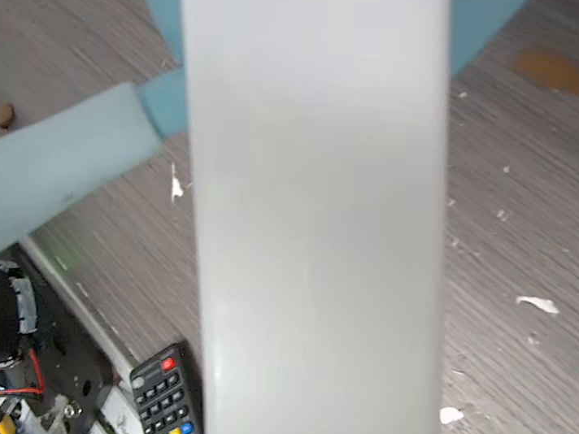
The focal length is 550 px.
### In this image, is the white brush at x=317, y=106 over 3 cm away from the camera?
Yes.

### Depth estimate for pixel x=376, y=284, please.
7.1 cm.

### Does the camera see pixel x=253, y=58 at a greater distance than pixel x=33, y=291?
No.

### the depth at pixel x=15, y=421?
39.6 cm.

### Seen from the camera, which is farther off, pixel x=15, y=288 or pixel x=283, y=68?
Pixel x=15, y=288.

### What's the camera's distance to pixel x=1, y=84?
42.4 cm.

